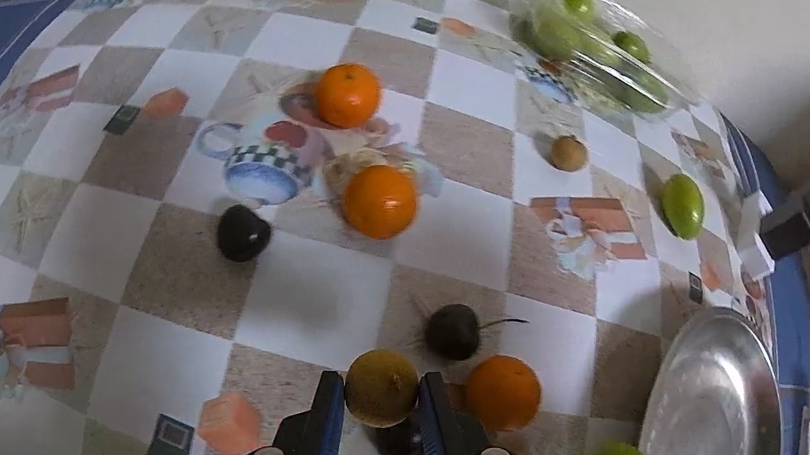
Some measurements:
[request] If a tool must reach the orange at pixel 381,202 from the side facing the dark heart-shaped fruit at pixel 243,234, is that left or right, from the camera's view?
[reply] left
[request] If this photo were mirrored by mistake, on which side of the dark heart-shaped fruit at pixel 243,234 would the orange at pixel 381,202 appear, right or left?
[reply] left
